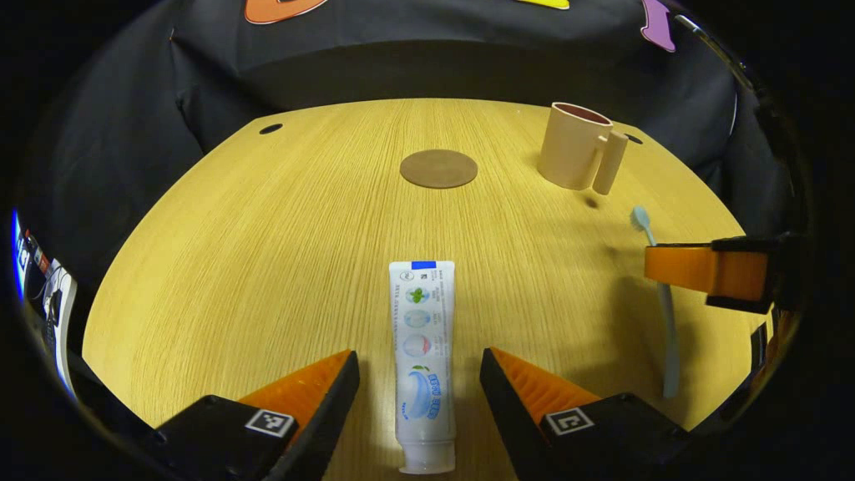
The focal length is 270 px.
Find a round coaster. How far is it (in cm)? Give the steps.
Pixel: (438, 169)
Edge pixels: (400, 169), (477, 169)
Apparent size = 477 − 400 = 77 px
Actual size ≈ 8.6 cm
Distance = focal length × actual size ÷ apparent size = 270 × 8.6 ÷ 77 = 30.2 cm
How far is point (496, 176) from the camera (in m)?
0.277
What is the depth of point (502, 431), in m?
0.093
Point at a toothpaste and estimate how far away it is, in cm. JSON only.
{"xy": [431, 420], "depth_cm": 11.0}
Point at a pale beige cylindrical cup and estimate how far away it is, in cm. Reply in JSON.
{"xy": [569, 161], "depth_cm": 23.9}
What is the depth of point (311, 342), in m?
0.157
